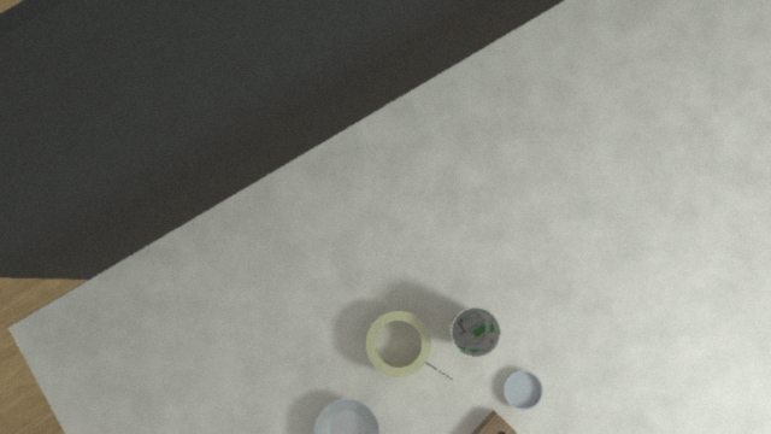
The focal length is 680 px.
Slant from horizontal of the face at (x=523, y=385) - 0°
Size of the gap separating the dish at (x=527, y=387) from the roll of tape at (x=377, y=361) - 5.4 inches
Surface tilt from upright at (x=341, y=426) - 90°
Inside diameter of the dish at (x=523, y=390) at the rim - 2.4 inches
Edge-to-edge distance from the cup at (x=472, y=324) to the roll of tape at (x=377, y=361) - 1.3 inches
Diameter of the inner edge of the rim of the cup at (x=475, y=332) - 2.9 inches
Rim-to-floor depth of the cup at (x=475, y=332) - 3.9 inches
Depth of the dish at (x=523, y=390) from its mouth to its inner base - 0.6 inches
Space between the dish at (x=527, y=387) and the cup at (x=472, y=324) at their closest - 2.7 inches
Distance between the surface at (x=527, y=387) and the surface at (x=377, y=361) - 10.2 inches
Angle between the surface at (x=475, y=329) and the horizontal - 0°
